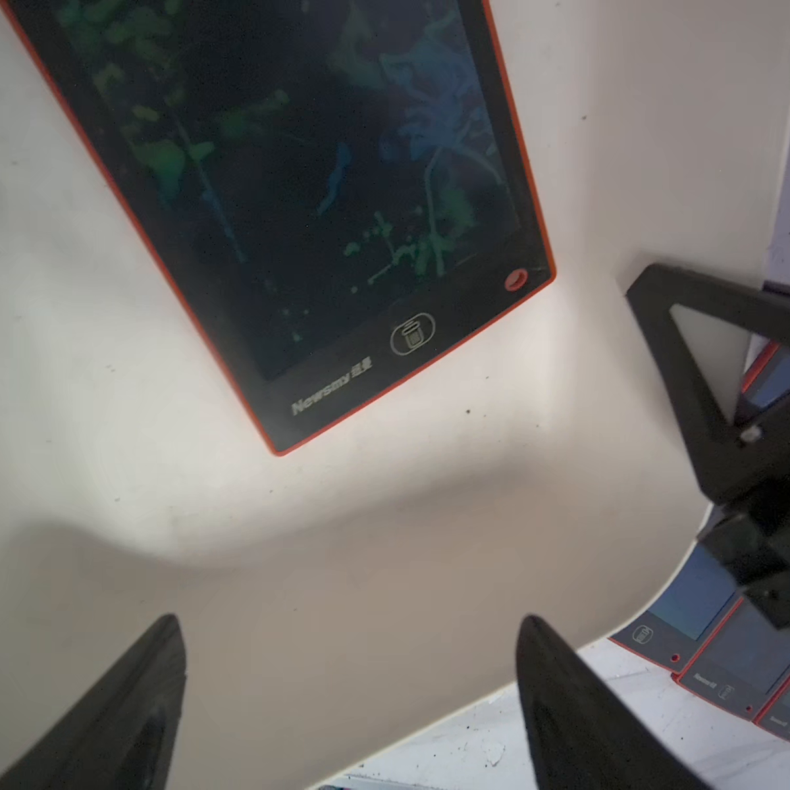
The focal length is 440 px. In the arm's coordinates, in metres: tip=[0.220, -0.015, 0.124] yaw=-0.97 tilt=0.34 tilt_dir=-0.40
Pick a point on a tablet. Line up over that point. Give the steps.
Tablet: at (303, 135)
Going straight down, the gripper lands at: (293, 454)
Gap right in the image: about 0.007 m
Gap up in the image: about 0.108 m
Image right, in the arm's axes = (cos(yaw), sin(yaw)) = (cos(-0.97), sin(-0.97)) = (0.565, -0.825)
Image up, in the arm's axes = (-sin(yaw), cos(yaw)) = (0.825, 0.565)
Move = gap right * image right + gap up * image up = 0.007 * (0.565, -0.825) + 0.108 * (0.825, 0.565) = (0.093, 0.055) m
Target = tip + move = (0.220, -0.015) + (0.093, 0.055) = (0.313, 0.040) m
Length of the move = sqrt(0.093^2 + 0.055^2) = 0.108 m
Lined up before moving (within 0.02 m)? 0.108 >= 0.02, so no
